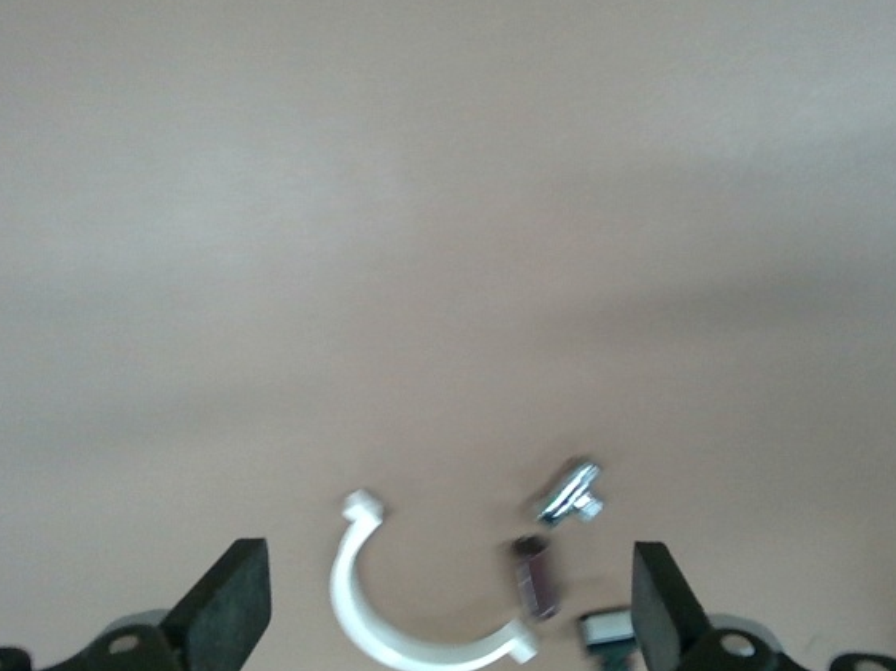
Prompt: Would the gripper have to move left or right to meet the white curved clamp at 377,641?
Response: Left

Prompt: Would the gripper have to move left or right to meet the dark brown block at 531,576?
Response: Right

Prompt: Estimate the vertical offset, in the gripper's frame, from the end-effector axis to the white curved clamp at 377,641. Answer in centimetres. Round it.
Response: Down: 21 centimetres

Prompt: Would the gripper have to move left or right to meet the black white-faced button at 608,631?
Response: Right

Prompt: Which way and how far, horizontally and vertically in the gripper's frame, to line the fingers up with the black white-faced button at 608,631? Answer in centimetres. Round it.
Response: Right: 11 centimetres and down: 20 centimetres

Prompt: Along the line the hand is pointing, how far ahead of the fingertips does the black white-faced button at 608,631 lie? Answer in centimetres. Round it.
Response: 32 centimetres

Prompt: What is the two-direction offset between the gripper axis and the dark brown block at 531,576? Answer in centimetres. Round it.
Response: Right: 4 centimetres and down: 15 centimetres

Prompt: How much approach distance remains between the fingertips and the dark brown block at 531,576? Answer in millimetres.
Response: 310 millimetres

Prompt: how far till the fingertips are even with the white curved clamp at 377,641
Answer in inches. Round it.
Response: 13 inches

